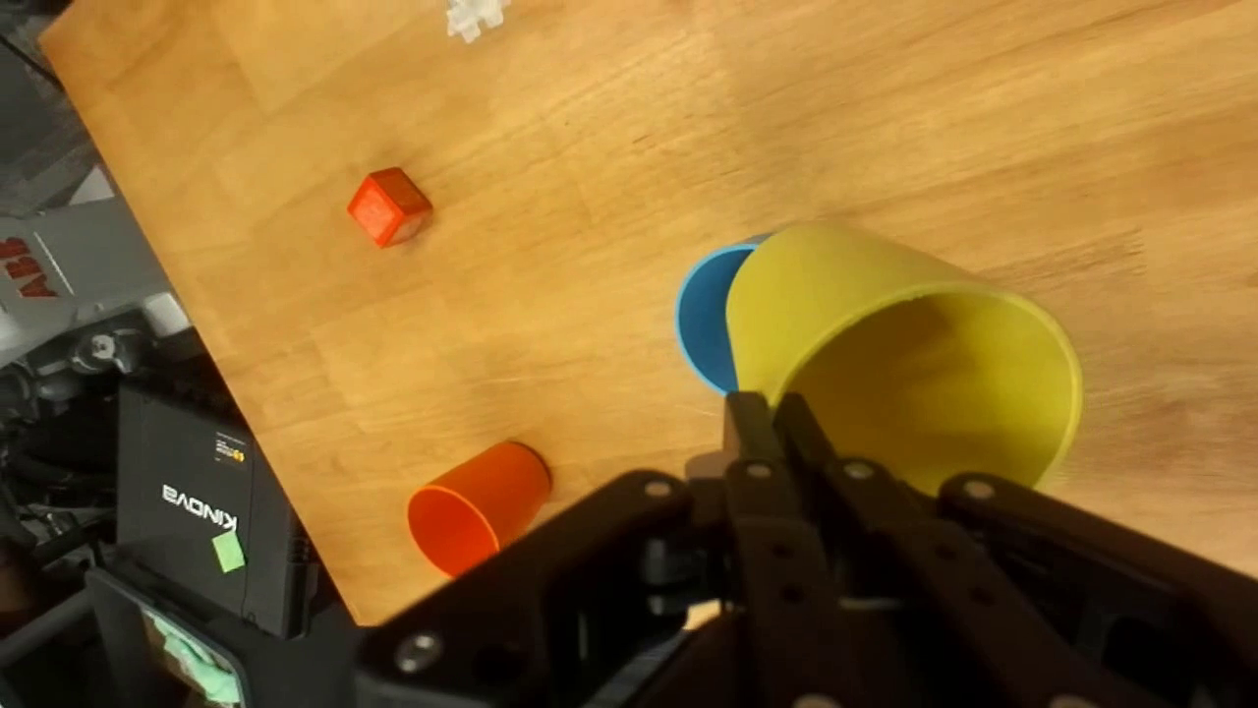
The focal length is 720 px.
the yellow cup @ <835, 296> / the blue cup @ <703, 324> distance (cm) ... 18.9
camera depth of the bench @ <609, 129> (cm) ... 40.9
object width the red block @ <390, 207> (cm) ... 4.5
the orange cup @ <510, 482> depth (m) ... 0.495
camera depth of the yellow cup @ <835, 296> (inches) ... 6.5
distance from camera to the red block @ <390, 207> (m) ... 0.464
